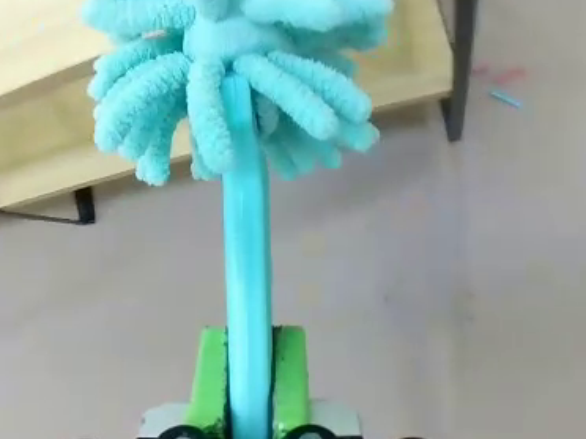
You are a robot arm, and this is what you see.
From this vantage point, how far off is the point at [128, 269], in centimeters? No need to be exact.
60 cm

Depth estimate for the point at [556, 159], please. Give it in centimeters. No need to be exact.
49 cm

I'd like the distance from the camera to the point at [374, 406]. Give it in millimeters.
525 mm

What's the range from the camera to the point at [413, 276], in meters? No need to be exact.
0.52 m

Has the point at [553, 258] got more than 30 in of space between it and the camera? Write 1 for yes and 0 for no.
0

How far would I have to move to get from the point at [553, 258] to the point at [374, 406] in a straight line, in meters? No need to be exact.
0.22 m

